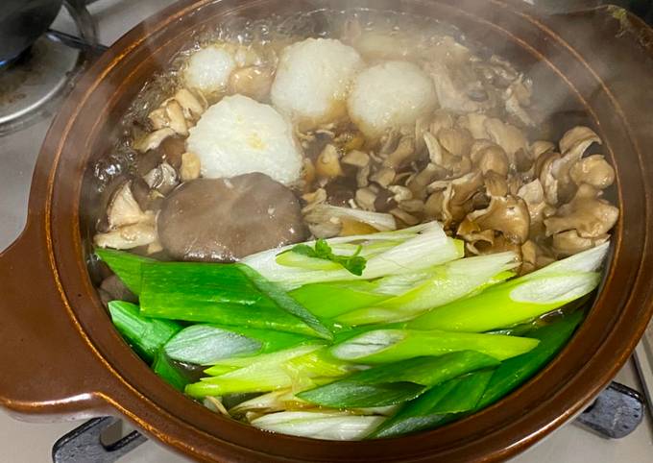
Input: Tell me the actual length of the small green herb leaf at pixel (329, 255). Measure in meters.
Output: 0.029 m
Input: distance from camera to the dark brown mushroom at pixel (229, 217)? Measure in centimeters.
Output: 42.6 cm
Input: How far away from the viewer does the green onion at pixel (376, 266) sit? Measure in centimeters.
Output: 41.1 cm
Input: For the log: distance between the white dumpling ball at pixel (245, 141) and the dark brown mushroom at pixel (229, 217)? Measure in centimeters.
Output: 4.2 cm
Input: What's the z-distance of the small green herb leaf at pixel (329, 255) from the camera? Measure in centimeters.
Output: 40.4 cm
